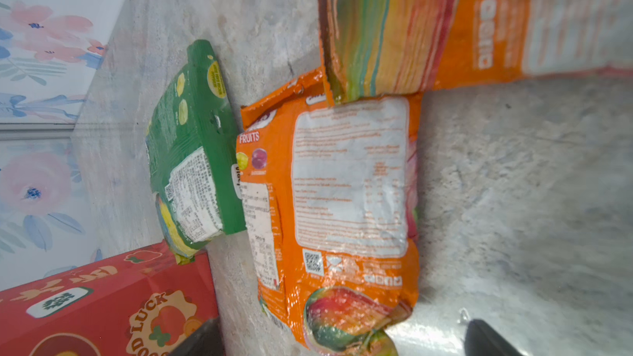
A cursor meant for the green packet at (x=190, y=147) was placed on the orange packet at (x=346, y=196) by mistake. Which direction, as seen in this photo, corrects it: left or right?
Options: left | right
left
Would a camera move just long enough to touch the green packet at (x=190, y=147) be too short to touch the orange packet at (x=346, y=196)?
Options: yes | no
no
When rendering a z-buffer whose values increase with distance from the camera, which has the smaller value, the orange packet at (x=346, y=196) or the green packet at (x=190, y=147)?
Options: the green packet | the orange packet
the orange packet
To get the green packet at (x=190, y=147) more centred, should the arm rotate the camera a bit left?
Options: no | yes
yes
